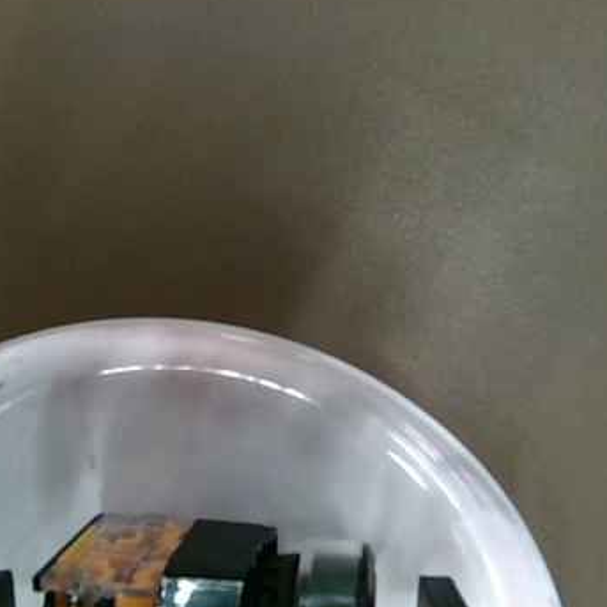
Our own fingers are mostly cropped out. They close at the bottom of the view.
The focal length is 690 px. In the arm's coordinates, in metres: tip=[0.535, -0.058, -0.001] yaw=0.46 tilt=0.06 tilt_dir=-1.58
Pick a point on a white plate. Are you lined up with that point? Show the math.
White plate: pixel (124, 416)
Going straight down, the gripper lands at: (222, 593)
Gap right in the image: about -0.023 m
Gap up in the image: about 0.042 m
Image right, in the arm's axes = (cos(yaw), sin(yaw)) = (cos(0.46), sin(0.46)) = (0.896, 0.444)
Image up, in the arm's axes = (-sin(yaw), cos(yaw)) = (-0.444, 0.896)
Move = gap right * image right + gap up * image up = -0.023 * (0.896, 0.444) + 0.042 * (-0.444, 0.896) = (-0.039, 0.027) m
New position = tip + move = (0.535, -0.058) + (-0.039, 0.027) = (0.496, -0.031) m
Distance to move = sqrt((-0.039)^2 + 0.027^2) = 0.047 m
Lined up (within 0.02 m)? 0.047 >= 0.02, so no
